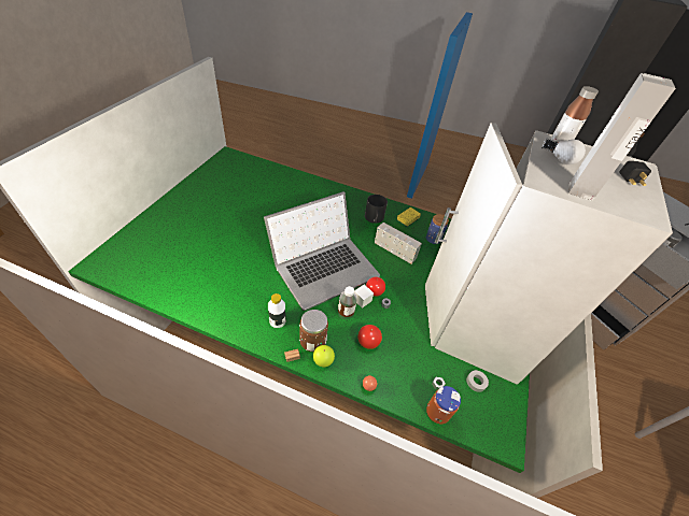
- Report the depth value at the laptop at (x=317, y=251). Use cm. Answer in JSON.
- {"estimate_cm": 145}
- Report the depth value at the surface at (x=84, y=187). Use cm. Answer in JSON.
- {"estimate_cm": 125}
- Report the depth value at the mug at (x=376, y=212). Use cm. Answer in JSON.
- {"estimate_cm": 157}
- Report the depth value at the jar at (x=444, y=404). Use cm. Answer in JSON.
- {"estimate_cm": 99}
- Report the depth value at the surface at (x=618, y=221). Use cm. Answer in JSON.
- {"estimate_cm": 71}
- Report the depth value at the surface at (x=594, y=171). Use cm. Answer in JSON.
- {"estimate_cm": 69}
